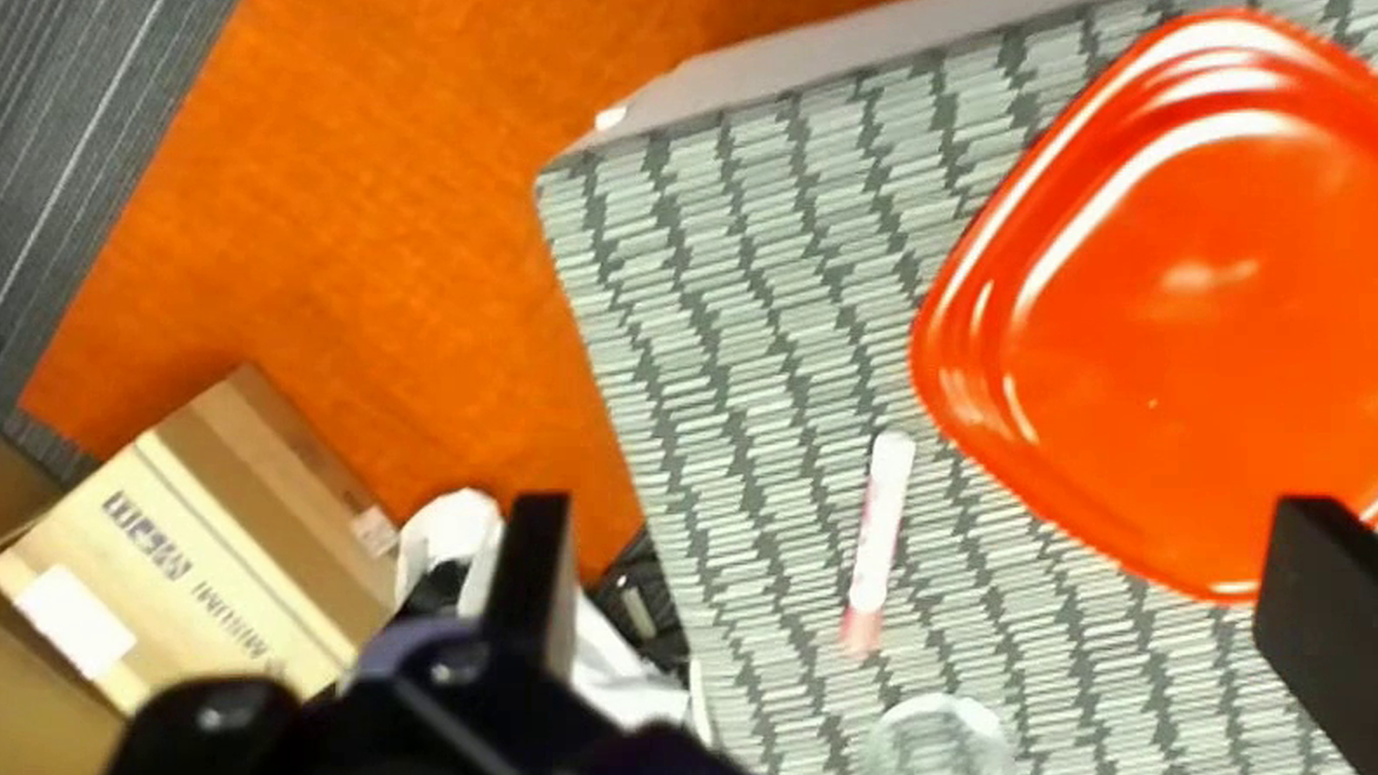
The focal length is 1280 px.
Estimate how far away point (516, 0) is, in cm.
116.7
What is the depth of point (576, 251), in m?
0.624
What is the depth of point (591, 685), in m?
1.354
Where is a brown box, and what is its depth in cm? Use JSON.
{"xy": [204, 567], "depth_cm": 118.0}
